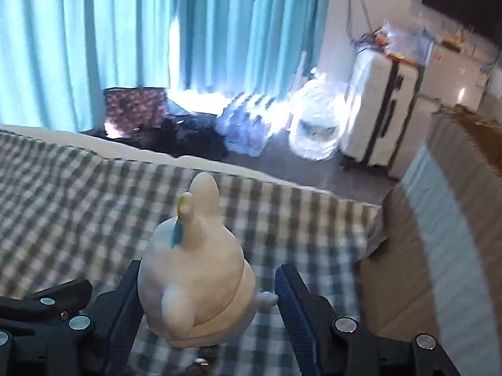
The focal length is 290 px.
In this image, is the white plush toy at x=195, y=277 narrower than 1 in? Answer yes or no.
No
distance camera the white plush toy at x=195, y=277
87 mm
